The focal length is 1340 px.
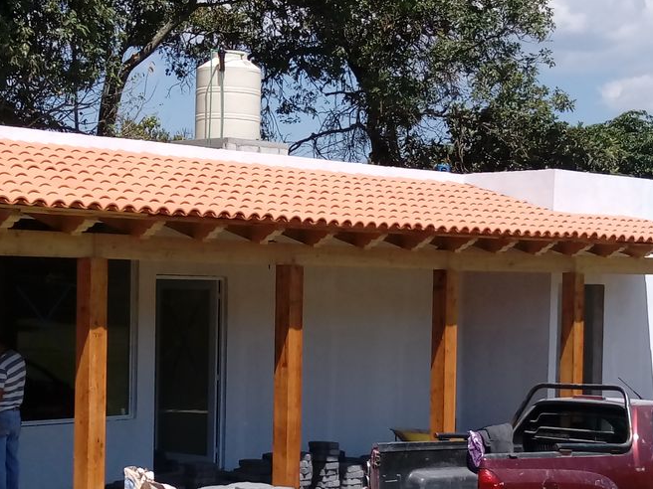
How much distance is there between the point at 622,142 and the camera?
43334mm

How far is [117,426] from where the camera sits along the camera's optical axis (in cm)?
1344

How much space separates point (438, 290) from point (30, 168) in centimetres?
473

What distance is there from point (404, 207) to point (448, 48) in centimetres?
1615

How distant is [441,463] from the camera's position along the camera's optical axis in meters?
10.8

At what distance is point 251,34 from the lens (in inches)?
1071

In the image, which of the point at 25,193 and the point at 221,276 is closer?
the point at 25,193

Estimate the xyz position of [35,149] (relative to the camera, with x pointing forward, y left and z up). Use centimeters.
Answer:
(1246, 273, 89)

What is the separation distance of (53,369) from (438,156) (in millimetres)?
19259

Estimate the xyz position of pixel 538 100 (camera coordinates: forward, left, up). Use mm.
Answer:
(30904, -4771, 3241)

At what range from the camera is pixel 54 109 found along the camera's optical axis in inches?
903

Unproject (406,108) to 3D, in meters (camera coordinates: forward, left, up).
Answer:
(29.43, -1.72, 2.94)

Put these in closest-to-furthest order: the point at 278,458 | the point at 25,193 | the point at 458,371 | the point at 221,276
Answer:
the point at 25,193 → the point at 278,458 → the point at 221,276 → the point at 458,371

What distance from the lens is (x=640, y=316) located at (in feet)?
59.5

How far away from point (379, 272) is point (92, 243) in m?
6.15

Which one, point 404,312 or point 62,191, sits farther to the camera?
point 404,312

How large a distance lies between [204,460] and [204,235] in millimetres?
3571

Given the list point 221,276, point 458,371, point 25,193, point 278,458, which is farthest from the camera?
point 458,371

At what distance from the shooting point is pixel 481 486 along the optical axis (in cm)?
971

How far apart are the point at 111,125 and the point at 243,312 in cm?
1072

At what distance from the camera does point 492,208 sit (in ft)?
50.3

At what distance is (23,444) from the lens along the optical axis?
12814 mm

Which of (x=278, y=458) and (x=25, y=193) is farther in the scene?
(x=278, y=458)
